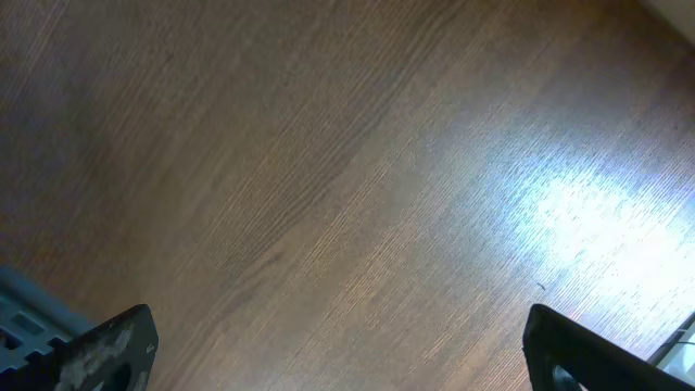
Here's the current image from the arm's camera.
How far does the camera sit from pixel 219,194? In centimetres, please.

32.8

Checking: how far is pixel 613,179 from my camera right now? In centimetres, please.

33.4

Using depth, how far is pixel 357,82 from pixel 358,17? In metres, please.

0.054

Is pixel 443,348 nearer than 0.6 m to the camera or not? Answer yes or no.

Yes

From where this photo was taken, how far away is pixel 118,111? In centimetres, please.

31.3

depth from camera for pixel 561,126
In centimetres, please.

32.4

